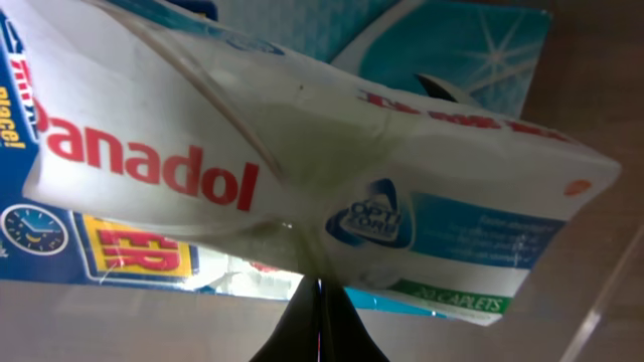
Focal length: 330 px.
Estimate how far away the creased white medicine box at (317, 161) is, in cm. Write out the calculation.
Actual size: about 11.7 cm
Edges: (33, 82), (558, 229)
Size in the image = sqrt((558 - 33)^2 + (229 - 82)^2) = 545 px
Distance = focal length * actual size / size in the image = 330 * 11.7 / 545 = 7.1 cm
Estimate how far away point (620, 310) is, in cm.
15.4
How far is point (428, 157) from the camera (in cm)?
7.1
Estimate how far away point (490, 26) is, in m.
0.083
